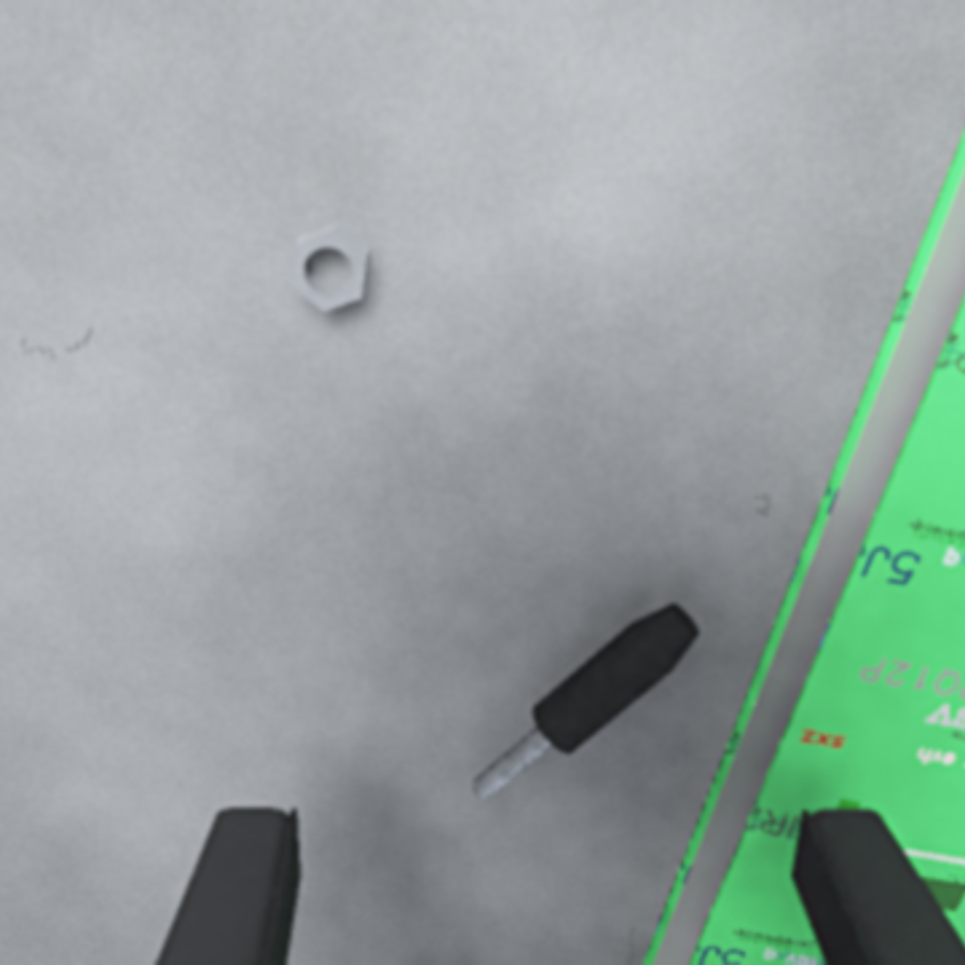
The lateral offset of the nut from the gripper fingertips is 3 cm left.
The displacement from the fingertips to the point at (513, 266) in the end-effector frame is 0 cm left, 6 cm up and 4 cm forward.
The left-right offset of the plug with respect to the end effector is 1 cm right.
